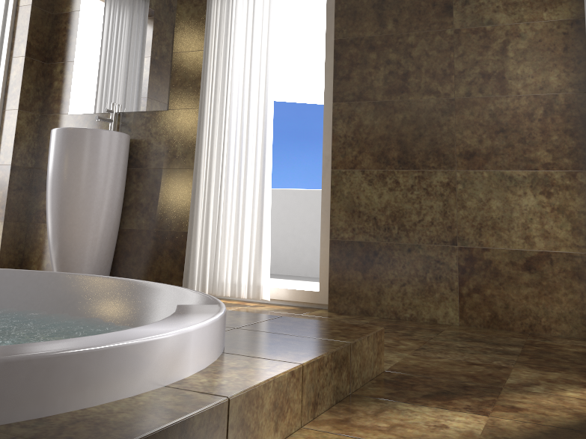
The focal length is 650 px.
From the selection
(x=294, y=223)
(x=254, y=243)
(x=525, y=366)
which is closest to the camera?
(x=525, y=366)

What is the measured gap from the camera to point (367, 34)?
337 cm

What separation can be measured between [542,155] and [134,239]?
7.51ft

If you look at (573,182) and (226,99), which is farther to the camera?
(226,99)

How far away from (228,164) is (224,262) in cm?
53

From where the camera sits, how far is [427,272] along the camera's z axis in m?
3.24

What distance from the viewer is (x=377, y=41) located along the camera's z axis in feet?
11.0

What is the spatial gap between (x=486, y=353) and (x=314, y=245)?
3.76 meters

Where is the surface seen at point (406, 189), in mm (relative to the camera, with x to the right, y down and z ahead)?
(559, -152, 3279)

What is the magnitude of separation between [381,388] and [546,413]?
1.31ft

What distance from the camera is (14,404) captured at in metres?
0.95

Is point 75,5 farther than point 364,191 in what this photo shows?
Yes

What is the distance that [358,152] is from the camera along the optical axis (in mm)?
3373

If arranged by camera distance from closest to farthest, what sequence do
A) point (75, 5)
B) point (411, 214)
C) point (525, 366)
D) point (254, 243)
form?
point (525, 366)
point (411, 214)
point (254, 243)
point (75, 5)

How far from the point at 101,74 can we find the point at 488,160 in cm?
243

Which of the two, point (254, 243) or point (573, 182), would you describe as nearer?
point (573, 182)

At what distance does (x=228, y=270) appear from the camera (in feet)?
11.8

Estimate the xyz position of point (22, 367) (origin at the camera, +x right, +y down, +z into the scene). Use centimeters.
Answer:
(-38, 21, 96)

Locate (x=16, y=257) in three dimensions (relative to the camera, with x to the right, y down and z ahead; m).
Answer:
(-1.76, 0.24, 4.16)

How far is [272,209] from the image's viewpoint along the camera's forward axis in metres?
6.38

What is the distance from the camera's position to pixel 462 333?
2953mm

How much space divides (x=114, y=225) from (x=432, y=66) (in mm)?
1979

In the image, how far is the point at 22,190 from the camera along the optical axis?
4.15 m
